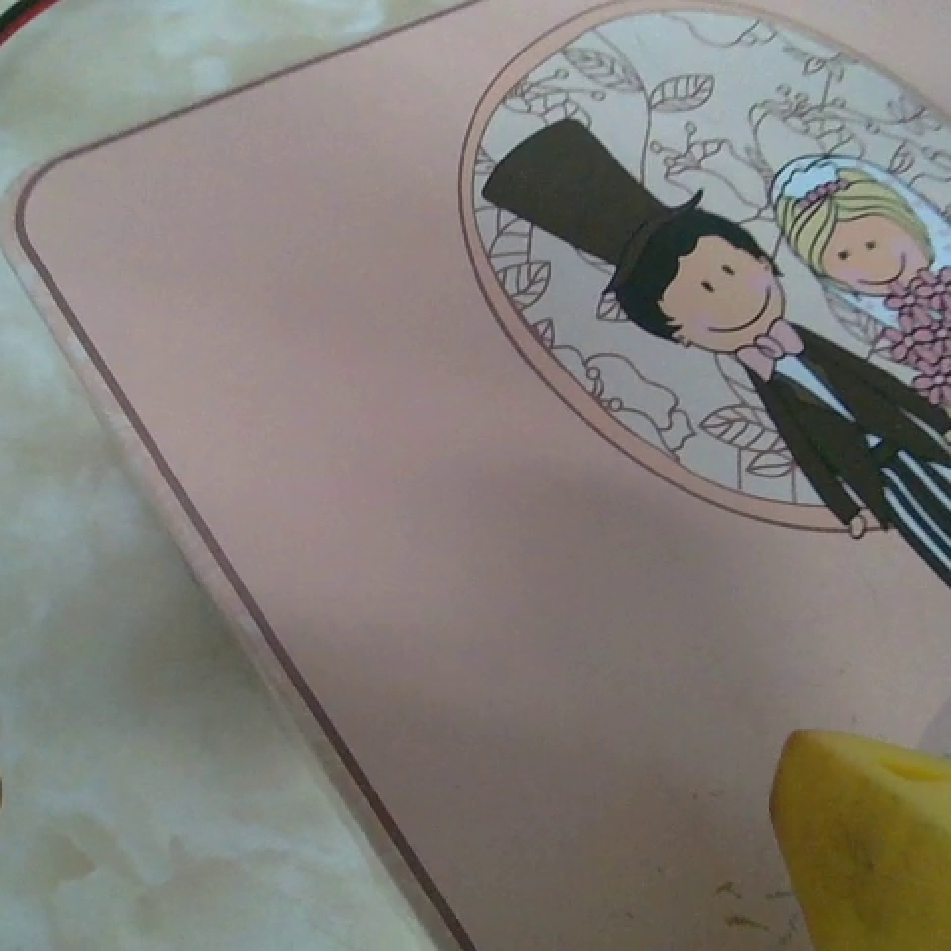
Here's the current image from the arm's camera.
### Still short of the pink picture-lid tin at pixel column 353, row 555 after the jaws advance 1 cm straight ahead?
yes

